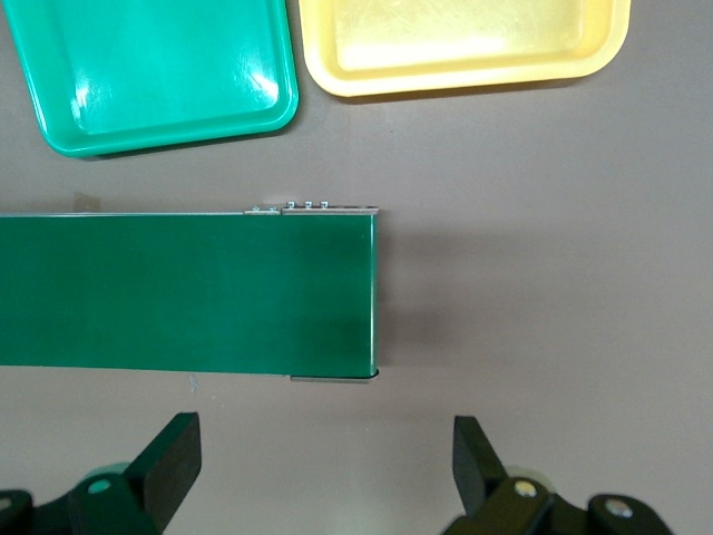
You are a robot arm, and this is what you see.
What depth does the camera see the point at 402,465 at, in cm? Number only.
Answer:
49.6
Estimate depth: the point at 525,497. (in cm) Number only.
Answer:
10.1
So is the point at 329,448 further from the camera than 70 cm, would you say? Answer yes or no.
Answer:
no
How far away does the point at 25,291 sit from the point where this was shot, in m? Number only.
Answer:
0.398
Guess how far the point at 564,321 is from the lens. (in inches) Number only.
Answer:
17.2
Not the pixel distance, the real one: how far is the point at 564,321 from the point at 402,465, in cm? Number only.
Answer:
24.2
